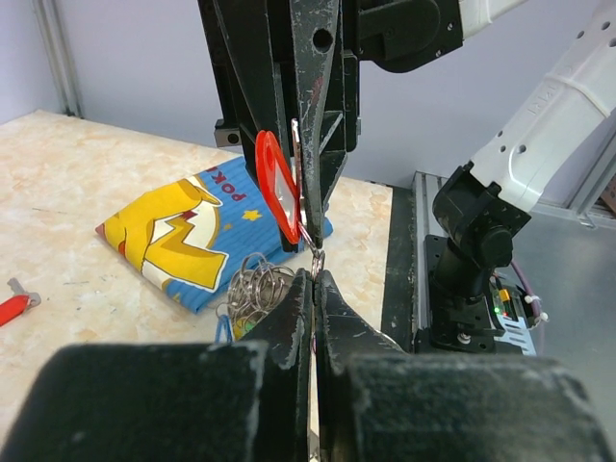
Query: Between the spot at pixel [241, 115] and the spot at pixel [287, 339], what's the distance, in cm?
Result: 10.8 centimetres
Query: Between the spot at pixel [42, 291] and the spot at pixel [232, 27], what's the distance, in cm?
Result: 38.0 centimetres
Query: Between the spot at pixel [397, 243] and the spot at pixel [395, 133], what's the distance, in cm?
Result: 24.2 centimetres
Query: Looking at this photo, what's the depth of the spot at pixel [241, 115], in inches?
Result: 6.3 inches
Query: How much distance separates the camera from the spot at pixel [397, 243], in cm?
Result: 55.5 centimetres
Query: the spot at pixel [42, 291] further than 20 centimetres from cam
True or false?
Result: true
